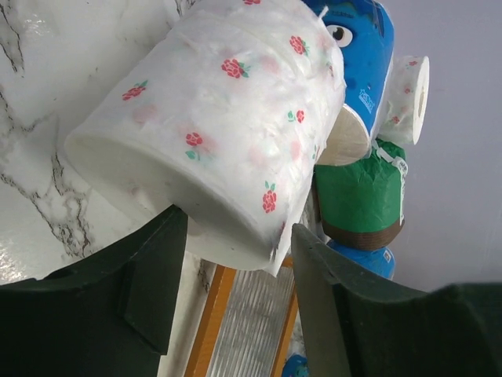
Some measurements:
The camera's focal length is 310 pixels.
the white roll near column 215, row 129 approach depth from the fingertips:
1.1 centimeters
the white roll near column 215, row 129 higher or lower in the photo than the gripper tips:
higher
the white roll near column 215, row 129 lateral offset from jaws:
0.8 centimeters left
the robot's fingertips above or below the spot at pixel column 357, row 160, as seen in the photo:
below
